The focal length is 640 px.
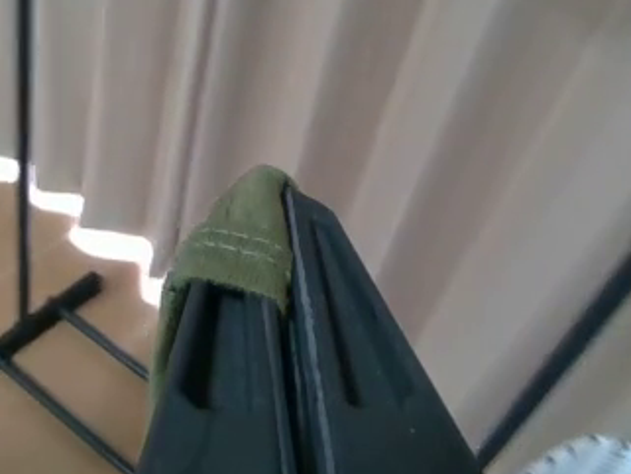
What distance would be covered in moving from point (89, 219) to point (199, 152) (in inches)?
13.75

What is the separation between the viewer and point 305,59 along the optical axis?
2.875 ft

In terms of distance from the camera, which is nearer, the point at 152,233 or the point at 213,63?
the point at 213,63

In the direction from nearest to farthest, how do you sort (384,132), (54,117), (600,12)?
(600,12) → (384,132) → (54,117)

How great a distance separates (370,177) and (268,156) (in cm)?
16.9

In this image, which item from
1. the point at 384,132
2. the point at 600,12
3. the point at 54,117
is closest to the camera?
the point at 600,12

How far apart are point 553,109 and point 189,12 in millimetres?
519

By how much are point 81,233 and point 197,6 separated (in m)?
0.571

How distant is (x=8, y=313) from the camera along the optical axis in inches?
44.58

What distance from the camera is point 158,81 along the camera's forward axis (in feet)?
3.334

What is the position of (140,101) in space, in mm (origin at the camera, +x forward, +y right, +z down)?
(1036, -291, -226)

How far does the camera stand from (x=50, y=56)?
3.573ft

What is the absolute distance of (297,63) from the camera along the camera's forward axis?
0.893 meters

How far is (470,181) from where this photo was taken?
0.862 m

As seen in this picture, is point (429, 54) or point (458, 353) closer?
point (429, 54)

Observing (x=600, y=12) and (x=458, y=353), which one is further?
(x=458, y=353)

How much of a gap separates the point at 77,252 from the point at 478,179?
828mm

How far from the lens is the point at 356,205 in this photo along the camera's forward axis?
0.977 m

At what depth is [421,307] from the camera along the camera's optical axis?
3.318 ft

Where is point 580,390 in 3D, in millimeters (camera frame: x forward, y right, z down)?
(769, 296, 174)

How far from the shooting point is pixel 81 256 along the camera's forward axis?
1.277 metres

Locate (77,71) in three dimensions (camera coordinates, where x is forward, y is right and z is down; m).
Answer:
(1.113, -0.431, -0.300)

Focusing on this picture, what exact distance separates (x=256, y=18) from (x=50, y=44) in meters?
0.444
